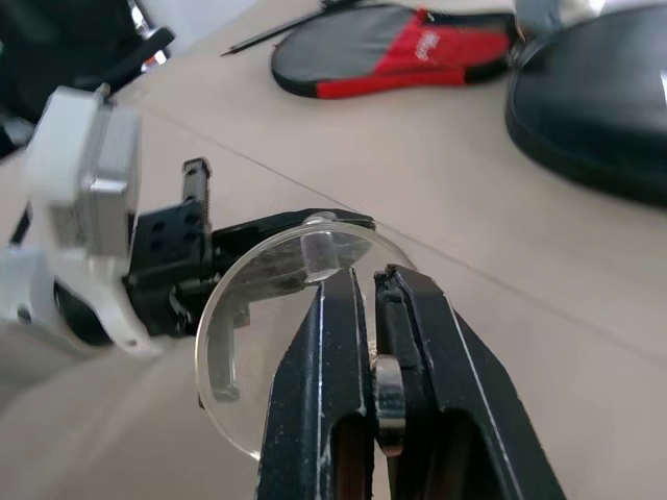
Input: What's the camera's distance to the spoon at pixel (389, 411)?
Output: Close to 5.8 cm.
